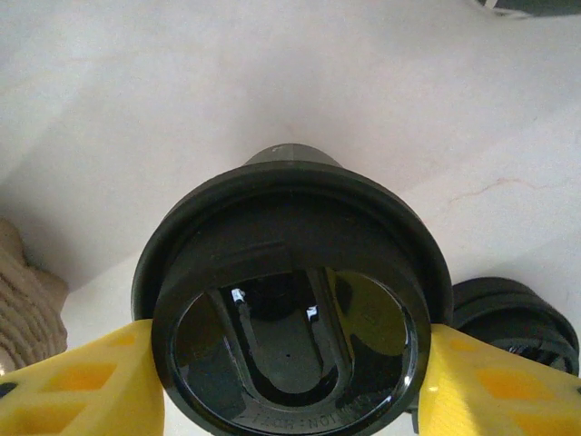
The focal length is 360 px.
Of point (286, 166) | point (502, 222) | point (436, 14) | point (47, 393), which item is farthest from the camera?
point (502, 222)

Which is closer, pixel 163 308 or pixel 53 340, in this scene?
pixel 163 308

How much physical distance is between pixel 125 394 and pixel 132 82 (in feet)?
0.51

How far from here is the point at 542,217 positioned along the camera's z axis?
0.668 ft

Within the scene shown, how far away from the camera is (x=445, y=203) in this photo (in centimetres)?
20.1

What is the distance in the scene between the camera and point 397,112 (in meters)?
0.18

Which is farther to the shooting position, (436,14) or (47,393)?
(436,14)

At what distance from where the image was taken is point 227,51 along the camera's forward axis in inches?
6.78

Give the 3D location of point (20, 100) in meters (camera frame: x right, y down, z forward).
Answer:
(-0.138, -0.060, 0.181)

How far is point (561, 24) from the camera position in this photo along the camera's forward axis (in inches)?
6.57

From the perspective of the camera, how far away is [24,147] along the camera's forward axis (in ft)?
0.62

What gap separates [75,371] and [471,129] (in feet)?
0.64

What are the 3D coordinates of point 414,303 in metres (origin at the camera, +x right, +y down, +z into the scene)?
(0.028, 0.019, 0.078)

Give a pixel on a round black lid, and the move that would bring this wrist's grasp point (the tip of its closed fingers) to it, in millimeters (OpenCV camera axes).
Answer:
(291,272), offset (-1, -22, -17)

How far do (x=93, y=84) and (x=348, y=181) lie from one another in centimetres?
15.8

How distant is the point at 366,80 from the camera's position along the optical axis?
6.96 inches

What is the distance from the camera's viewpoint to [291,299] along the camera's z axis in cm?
7.9

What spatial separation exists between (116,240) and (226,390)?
0.15 meters
